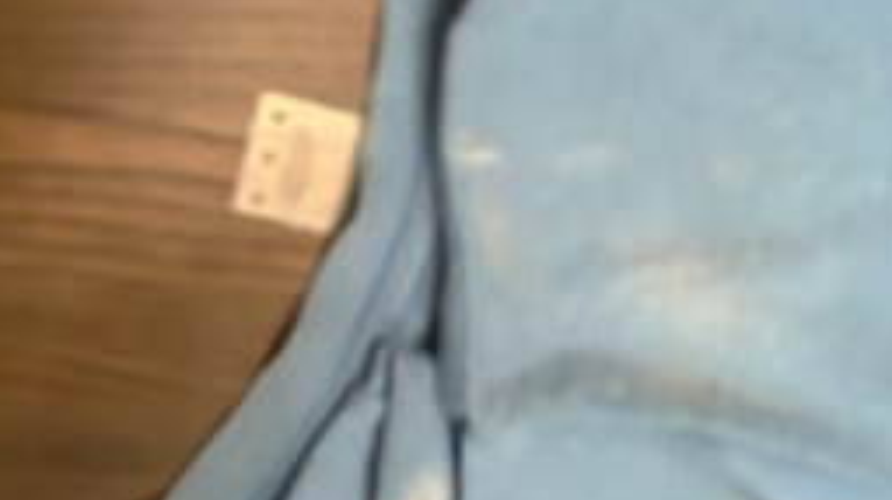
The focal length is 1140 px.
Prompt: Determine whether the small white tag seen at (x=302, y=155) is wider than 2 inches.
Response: Nope.

